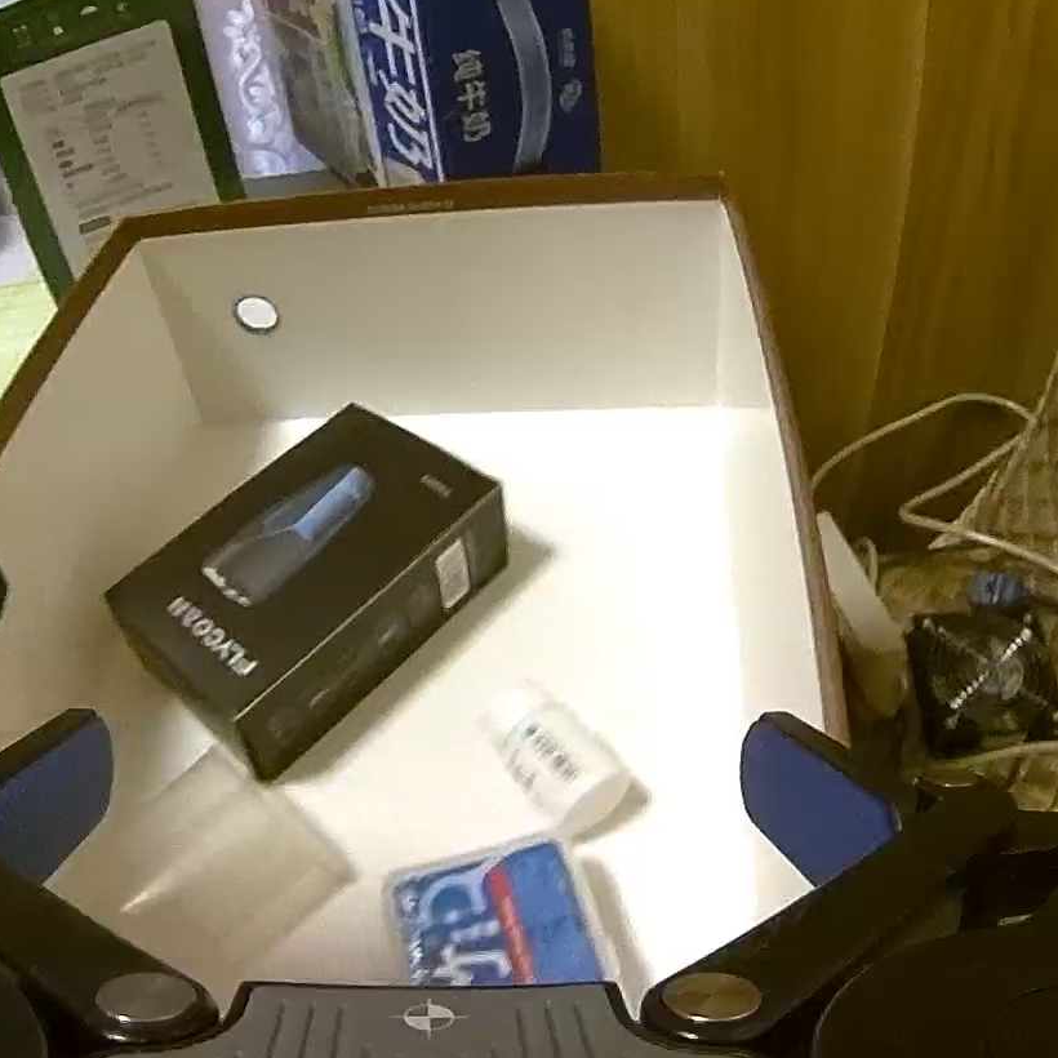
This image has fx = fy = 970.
Q1. If the black product box @ (311, 582) were pushed a little toward the left edge of the frame, would it get farther from the centre?
A1. yes

Q2. Which border of the image, right or left, is farther from the green carton @ (81, 45)?
A2. right

